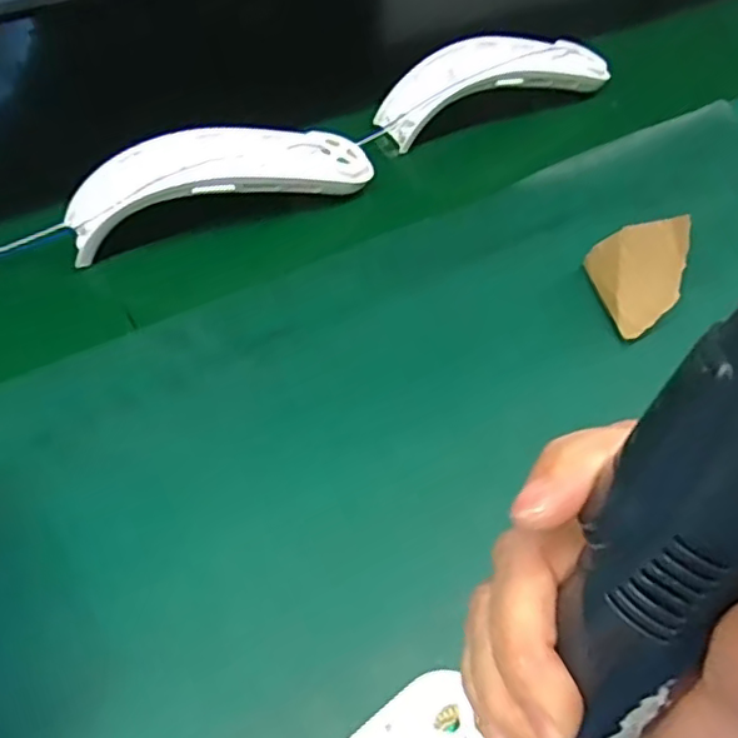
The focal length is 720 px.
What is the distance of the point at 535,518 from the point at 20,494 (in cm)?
27.5

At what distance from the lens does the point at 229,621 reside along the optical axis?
12.35 inches

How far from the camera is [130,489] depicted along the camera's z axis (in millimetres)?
346

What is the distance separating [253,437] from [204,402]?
3.4 cm

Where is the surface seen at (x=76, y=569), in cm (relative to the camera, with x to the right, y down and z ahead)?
(-13.1, 9.0, 32.1)

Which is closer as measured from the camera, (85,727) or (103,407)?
(85,727)

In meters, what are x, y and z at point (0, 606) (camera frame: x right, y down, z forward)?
(-0.156, 0.101, 0.304)

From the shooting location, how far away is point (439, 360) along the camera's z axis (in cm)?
37.9

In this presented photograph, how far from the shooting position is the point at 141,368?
38.1 cm

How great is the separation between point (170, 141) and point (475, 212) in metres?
0.21

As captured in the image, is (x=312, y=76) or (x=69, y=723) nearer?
(x=69, y=723)

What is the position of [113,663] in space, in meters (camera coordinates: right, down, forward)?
(-0.107, 0.124, 0.301)

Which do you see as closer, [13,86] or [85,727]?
[85,727]

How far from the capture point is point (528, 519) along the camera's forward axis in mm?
146

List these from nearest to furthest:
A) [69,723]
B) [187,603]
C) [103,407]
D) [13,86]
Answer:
[69,723] → [187,603] → [103,407] → [13,86]

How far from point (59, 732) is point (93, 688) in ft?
0.06

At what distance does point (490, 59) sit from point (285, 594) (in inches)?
15.78

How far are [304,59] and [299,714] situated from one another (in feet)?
6.74

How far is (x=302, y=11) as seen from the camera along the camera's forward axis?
196.6 centimetres

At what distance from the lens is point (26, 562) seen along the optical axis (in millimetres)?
318

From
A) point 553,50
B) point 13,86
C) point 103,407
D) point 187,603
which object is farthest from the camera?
point 13,86

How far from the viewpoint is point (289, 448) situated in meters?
0.36

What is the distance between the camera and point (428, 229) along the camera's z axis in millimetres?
484
